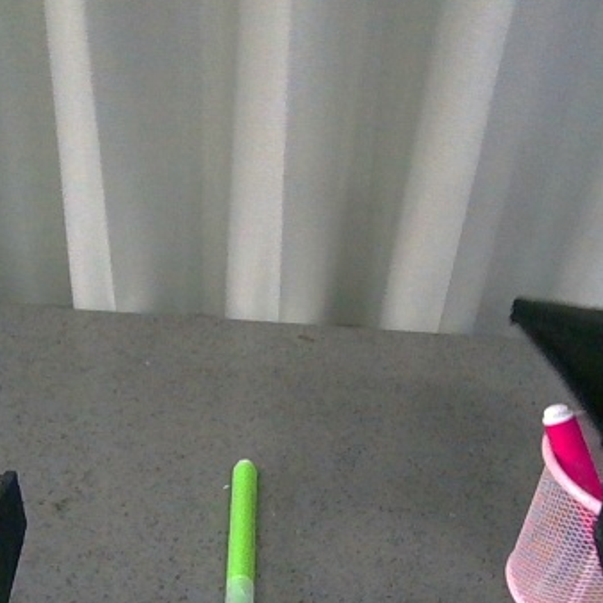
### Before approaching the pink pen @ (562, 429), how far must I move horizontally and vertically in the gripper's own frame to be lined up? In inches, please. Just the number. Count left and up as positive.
(-6.3, -5.8)

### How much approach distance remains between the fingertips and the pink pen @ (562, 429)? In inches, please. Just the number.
8.7

